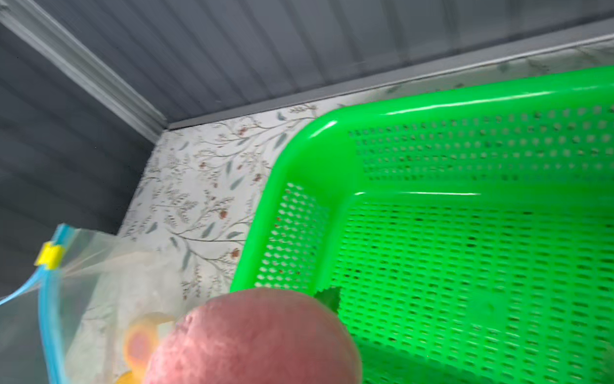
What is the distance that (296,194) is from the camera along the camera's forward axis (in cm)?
34.5

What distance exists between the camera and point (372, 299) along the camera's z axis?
328 mm

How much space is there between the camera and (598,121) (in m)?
0.254

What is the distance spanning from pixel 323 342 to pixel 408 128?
25.2cm

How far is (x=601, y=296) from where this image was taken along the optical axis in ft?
0.857

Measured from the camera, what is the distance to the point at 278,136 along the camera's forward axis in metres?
0.519

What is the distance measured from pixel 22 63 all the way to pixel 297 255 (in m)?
0.596

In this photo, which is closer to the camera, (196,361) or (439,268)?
(196,361)

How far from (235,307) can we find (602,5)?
1.481ft

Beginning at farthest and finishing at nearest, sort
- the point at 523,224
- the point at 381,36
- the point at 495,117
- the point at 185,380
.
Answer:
the point at 381,36, the point at 523,224, the point at 495,117, the point at 185,380

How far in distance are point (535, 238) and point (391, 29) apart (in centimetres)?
26.4

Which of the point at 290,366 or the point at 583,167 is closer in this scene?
the point at 290,366

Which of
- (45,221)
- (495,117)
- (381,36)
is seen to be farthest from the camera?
(45,221)

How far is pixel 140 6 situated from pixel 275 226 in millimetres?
391

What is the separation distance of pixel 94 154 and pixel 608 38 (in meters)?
0.760

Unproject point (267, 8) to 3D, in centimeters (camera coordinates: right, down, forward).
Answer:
(-5.5, -21.4, 43.6)

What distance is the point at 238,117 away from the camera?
1.947 ft

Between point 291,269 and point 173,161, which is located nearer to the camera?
point 291,269

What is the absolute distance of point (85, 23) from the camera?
0.531 metres

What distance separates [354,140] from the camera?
0.334 meters

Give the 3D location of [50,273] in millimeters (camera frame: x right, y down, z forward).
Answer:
(-155, 45, 173)

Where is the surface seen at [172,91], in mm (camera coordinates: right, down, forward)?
(-266, -182, 628)

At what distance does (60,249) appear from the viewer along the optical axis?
7.09 inches
